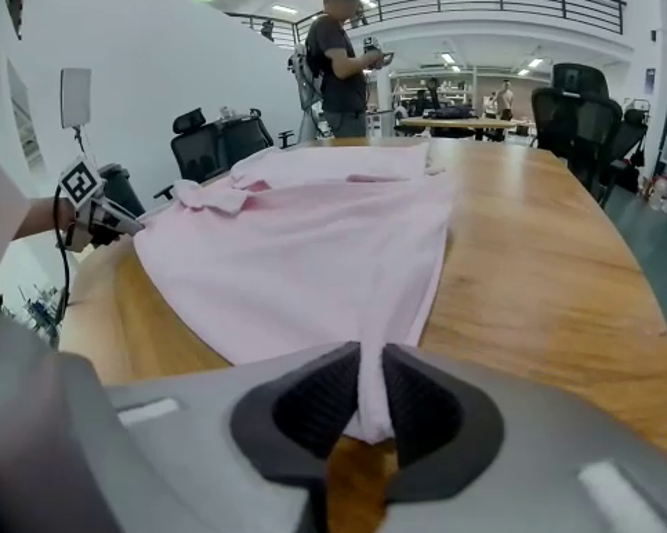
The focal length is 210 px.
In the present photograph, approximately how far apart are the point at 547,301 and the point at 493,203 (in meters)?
0.16

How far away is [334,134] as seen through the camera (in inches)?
48.11

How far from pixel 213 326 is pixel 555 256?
309 mm

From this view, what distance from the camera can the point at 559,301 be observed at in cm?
10.4

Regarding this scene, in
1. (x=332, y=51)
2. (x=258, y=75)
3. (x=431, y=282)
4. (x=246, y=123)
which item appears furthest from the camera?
(x=258, y=75)

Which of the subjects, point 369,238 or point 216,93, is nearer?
point 369,238

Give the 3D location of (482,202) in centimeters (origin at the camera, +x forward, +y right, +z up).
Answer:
(22.4, 19.7, 8.3)

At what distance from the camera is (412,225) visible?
0.19 meters

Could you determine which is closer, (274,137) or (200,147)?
(200,147)

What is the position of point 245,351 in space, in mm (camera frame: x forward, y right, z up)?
(139, -61, -58)

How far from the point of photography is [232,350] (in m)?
0.14

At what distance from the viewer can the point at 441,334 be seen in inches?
4.82

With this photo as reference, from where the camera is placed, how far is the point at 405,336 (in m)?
0.12

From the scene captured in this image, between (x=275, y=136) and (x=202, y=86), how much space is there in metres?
1.41

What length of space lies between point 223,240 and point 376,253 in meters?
0.16

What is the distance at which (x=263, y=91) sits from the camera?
2713 mm

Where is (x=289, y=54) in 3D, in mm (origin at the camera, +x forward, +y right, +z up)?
(2777, -1027, 3872)

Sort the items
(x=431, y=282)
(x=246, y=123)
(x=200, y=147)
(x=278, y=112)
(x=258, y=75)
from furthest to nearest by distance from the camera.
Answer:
(x=278, y=112), (x=258, y=75), (x=246, y=123), (x=200, y=147), (x=431, y=282)

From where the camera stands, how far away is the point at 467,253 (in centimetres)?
16.7

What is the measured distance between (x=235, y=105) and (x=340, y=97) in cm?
243.3

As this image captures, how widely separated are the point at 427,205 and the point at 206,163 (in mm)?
2166

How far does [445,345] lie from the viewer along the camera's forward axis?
117mm

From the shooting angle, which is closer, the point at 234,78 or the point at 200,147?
the point at 200,147
